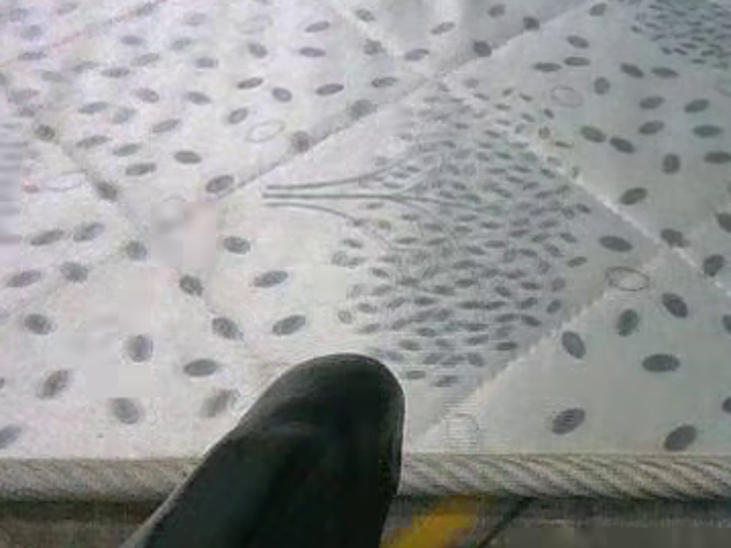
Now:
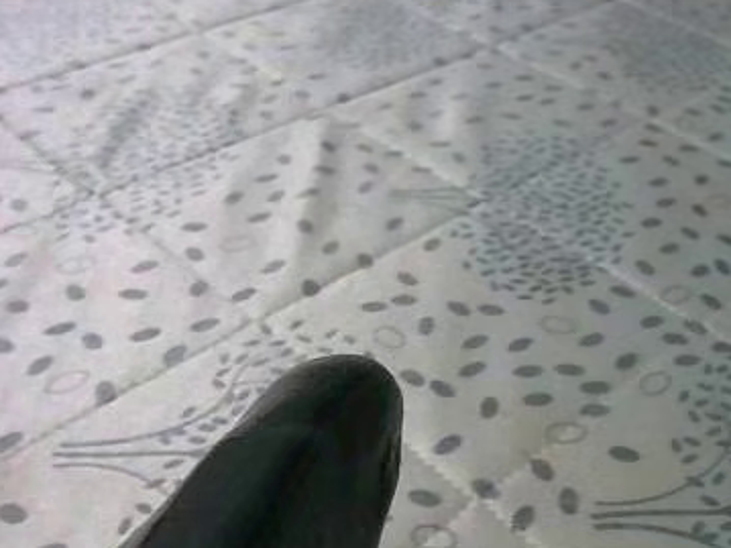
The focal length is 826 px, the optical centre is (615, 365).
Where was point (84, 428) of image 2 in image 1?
[287, 173]
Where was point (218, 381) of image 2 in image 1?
[405, 133]
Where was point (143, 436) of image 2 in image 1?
[342, 181]
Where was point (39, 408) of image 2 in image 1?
[243, 154]
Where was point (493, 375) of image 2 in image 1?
[672, 134]
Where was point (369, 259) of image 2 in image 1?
[535, 23]
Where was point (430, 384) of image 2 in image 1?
[610, 140]
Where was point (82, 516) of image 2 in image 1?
[298, 248]
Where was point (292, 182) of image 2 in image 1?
out of view
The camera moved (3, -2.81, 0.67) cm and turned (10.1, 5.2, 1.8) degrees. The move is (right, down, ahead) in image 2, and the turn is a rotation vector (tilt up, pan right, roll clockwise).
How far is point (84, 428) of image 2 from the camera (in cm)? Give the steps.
Match in image 1: (287, 173)
Lens distortion: small
With the camera's turn undone = (287, 173) rotated by (-10.1, -5.2, -1.8) degrees = (202, 329)
Disparity in x = 202 - 84 = 118 px
Pixels from centre = 202 - 615 = -413 px
Depth = (focal length · move right - pixels from centre · move ahead) / disparity = (826 · 3 - (-413) · 0.67) / 118 = (2478 - (-276.71)) / 118 = 2754.71 / 118 = 23.3 cm
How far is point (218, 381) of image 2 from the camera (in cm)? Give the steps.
Match in image 1: (405, 133)
Lens distortion: small
With the camera's turn undone = (405, 133) rotated by (-10.1, -5.2, -1.8) degrees = (326, 288)
Disparity in x = 326 - 218 = 108 px
Pixels from centre = 326 - 615 = -289 px
Depth = (focal length · move right - pixels from centre · move ahead) / disparity = (826 · 3 - (-289) · 0.67) / 108 = (2478 - (-193.63)) / 108 = 2671.63 / 108 = 24.7 cm
